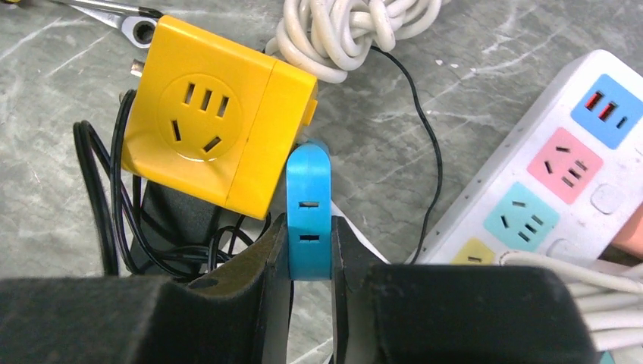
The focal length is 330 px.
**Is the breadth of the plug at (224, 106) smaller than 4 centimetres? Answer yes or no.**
no

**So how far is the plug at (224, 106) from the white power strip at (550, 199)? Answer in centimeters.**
approximately 18.7 centimetres

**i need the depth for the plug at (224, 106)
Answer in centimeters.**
approximately 12.1 centimetres

